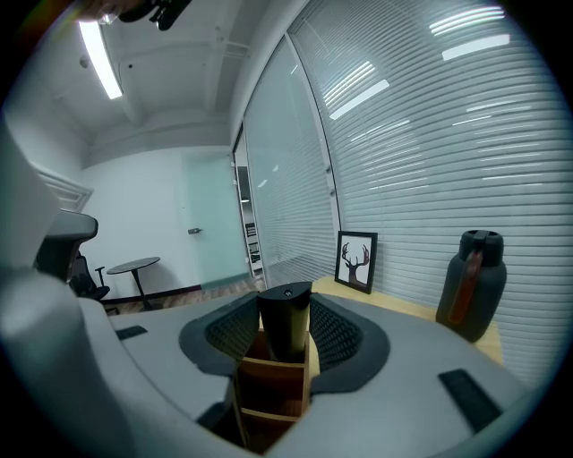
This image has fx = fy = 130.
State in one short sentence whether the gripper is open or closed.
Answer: The gripper is closed around a dark cylindrical object.
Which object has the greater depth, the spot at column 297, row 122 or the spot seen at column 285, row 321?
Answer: spot at column 297, row 122
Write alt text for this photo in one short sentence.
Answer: A robot gripper holds a dark cylinder in an office, near a framed deer picture and a glass wall with blinds.
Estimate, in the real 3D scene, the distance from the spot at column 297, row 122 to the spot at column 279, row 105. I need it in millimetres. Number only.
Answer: 286
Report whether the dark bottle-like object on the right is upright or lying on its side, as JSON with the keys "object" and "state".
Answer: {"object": "dark bottle-like object", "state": "upright"}
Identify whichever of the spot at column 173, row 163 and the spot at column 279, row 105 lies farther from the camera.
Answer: spot at column 173, row 163
